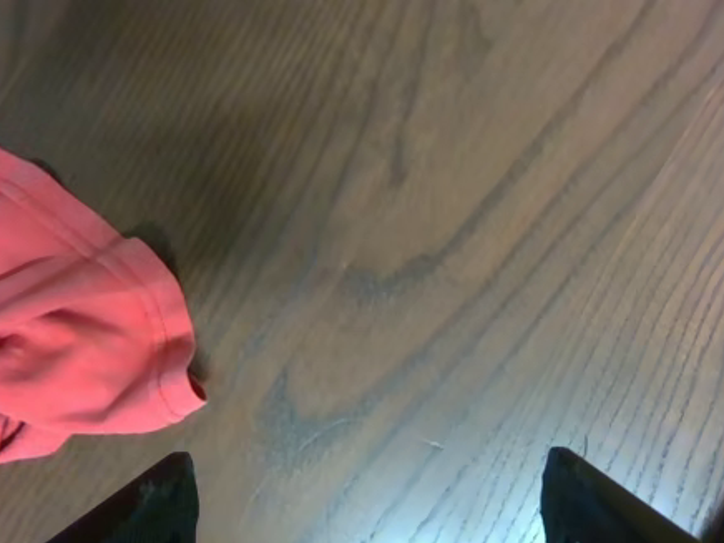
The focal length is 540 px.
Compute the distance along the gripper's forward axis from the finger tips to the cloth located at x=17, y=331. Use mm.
Roughly 126mm.
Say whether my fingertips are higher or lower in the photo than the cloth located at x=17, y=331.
Lower.
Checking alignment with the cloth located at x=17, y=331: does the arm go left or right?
Left.
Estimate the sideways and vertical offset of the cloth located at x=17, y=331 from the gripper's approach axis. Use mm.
147mm to the left, then 36mm down.
